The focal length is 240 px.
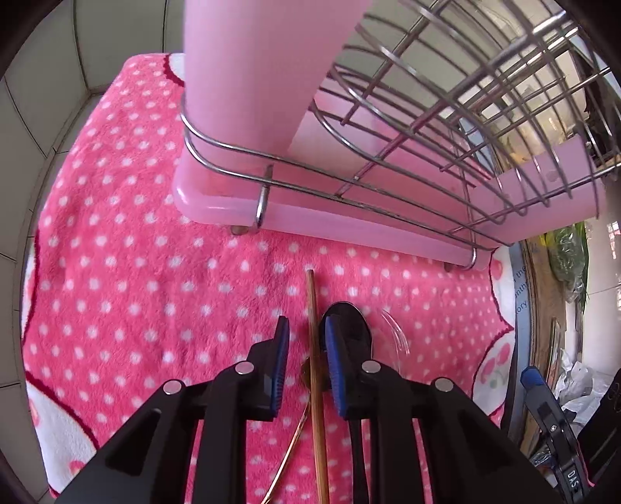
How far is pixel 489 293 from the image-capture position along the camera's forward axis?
23.0 cm

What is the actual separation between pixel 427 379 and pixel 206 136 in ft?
0.742

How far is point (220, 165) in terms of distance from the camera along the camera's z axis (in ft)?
0.339

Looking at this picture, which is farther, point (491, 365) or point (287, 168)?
point (491, 365)

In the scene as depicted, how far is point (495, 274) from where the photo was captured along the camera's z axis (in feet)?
0.797

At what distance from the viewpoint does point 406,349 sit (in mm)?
167

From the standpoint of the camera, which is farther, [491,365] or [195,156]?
[491,365]

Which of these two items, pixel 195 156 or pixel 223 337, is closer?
pixel 195 156

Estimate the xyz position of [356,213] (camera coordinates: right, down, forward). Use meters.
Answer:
(0.027, -0.028, 0.133)

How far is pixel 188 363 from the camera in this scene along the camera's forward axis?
114 millimetres

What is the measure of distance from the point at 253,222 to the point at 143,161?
0.324 feet

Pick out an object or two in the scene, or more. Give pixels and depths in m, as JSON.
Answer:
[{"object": "wooden chopstick", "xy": [315, 349], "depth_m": 0.137}, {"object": "pink rack", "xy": [349, 229], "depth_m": 0.134}, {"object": "pink dotted blanket", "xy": [128, 240], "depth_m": 0.114}]

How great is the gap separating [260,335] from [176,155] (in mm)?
132

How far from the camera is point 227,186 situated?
0.362 ft

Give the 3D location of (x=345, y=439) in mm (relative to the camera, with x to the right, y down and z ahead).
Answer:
(26, 126, 136)

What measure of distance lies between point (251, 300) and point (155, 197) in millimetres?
91

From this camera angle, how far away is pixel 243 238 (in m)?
0.144

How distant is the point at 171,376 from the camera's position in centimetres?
10.8
